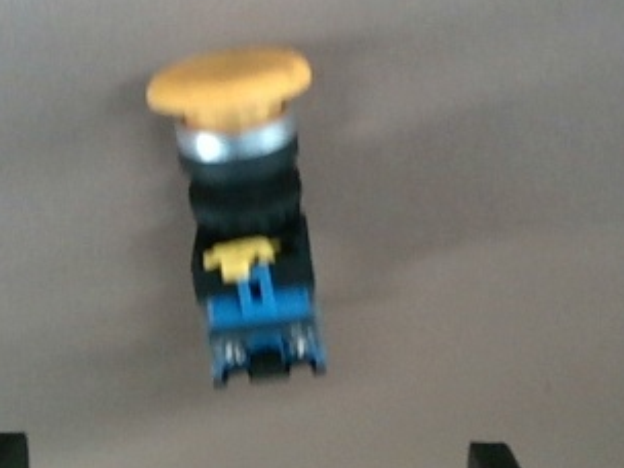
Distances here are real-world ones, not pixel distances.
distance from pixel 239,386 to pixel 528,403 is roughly 9.0 centimetres
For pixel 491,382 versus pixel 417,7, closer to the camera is pixel 417,7.
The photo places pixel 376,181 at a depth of 21.7 centimetres.
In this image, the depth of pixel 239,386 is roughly 24.2 centimetres.
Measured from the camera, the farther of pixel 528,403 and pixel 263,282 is pixel 528,403.
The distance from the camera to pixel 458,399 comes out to 24.9 centimetres.
